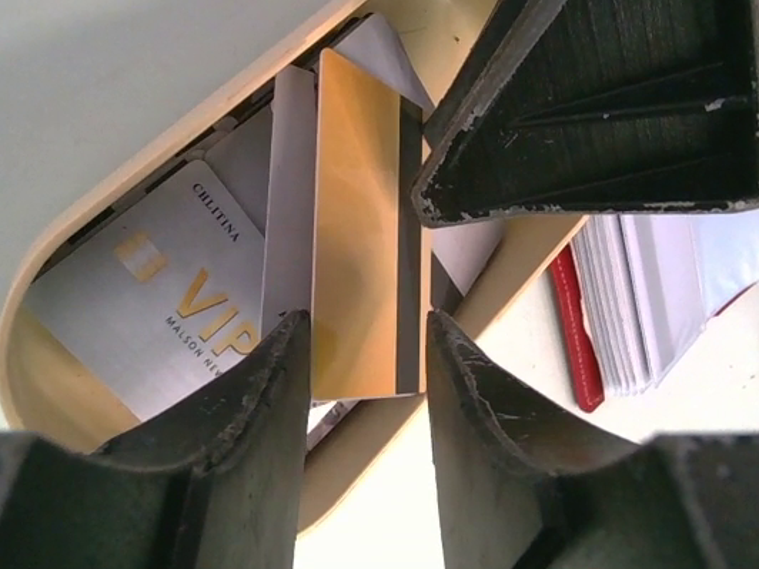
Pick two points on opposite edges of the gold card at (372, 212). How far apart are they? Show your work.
Actual size ≈ 8.5 cm
Opposite edges: (367, 397), (376, 80)
Size in the image = √((376 - 367)² + (397 - 80)²) = 317 px
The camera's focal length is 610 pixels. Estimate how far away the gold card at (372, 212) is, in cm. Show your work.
Depth = focal length × actual size / size in the image = 610 × 8.5 / 317 = 16.4 cm
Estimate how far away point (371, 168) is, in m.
0.163
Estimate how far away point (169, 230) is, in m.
0.152
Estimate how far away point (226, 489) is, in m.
0.058
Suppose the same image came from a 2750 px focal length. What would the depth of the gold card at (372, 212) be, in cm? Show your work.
Depth = focal length × actual size / size in the image = 2750 × 8.5 / 317 = 73.7 cm
